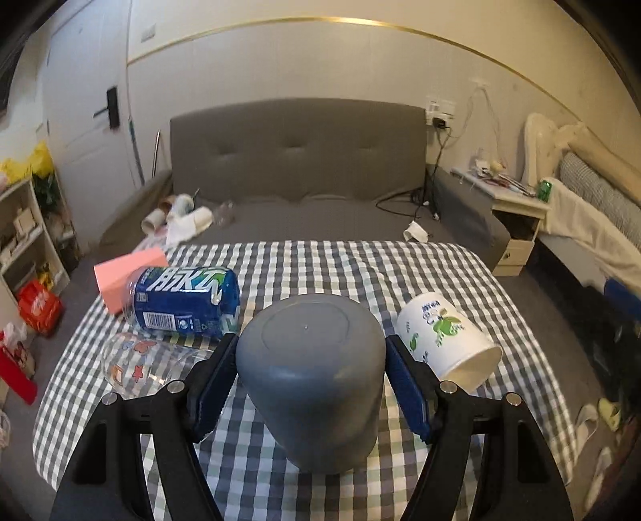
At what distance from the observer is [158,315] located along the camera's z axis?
18.6 centimetres

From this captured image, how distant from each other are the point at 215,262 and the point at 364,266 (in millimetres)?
202

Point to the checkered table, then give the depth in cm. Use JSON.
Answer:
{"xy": [361, 273], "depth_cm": 29.6}

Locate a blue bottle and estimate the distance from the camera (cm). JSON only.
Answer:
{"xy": [184, 301], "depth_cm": 18.5}

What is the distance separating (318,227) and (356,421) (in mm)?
776

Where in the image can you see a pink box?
[124, 277]

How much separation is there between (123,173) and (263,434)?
1536 mm

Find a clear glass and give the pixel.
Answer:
(140,365)

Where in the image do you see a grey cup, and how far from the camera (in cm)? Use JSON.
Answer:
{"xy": [313, 385], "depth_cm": 7.8}

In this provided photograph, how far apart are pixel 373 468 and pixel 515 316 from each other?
0.836 feet

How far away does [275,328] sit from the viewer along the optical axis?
0.102 metres

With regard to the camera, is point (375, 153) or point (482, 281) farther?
point (375, 153)

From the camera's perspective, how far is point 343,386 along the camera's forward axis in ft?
0.257

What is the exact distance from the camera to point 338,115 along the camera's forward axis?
0.868 meters

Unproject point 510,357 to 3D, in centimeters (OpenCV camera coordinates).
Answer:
(21.4, 8.9, 18.9)

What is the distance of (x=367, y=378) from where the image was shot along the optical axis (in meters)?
0.082

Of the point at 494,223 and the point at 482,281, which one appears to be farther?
the point at 494,223

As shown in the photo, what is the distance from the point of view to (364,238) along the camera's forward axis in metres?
0.774

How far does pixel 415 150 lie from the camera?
924 mm

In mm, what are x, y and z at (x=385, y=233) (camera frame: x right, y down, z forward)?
(245, -137, 794)

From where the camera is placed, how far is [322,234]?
2.607 ft

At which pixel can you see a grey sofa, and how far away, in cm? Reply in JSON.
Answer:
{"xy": [305, 168], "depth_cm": 97.3}

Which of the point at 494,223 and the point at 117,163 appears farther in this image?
the point at 117,163
